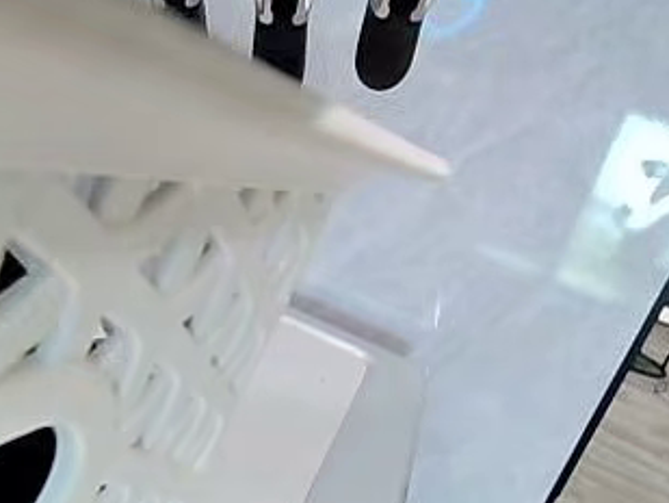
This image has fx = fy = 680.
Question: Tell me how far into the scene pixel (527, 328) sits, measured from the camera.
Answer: Around 40.5 centimeters.

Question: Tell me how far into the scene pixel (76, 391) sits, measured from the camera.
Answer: Around 6.3 centimeters.

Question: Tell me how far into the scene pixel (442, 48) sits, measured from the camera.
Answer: Around 40.5 centimeters.

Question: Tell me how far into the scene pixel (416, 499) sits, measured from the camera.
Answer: Around 41.5 centimeters.

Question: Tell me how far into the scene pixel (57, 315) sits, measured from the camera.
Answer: Around 5.5 centimeters.

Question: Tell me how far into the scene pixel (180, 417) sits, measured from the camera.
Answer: Around 8.8 centimeters.

